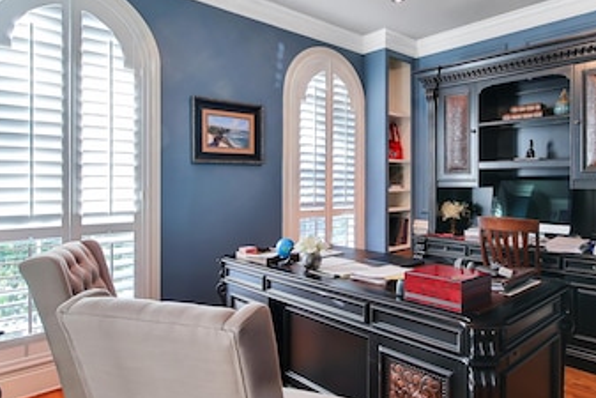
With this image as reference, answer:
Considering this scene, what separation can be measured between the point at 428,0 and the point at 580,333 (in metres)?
3.00

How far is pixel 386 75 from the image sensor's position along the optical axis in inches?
180

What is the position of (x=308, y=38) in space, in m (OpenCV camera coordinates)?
(0.16, -1.61, 4.27)

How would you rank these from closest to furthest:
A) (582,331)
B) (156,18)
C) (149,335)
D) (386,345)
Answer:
(149,335), (386,345), (582,331), (156,18)

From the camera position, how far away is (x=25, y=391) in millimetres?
3002

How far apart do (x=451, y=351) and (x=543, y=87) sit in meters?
3.12

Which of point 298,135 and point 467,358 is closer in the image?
point 467,358

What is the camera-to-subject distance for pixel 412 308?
5.26 feet

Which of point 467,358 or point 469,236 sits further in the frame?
point 469,236

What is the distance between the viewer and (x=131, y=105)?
3.32 metres

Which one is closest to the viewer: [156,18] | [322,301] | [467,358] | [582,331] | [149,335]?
[149,335]

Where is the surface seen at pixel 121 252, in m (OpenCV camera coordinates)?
(-1.20, 0.37, 3.30)

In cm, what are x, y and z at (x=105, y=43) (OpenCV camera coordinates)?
(-128, -108, 320)

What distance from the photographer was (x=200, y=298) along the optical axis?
12.0ft

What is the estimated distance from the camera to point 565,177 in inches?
131

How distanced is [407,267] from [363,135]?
275cm

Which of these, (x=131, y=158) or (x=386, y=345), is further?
(x=131, y=158)

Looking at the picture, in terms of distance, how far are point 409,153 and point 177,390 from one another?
423 cm

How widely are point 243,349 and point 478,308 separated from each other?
913 millimetres

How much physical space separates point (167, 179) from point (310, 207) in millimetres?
1423

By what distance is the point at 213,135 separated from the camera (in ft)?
12.1

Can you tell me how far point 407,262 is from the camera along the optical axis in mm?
2333

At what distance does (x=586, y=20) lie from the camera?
3270 mm
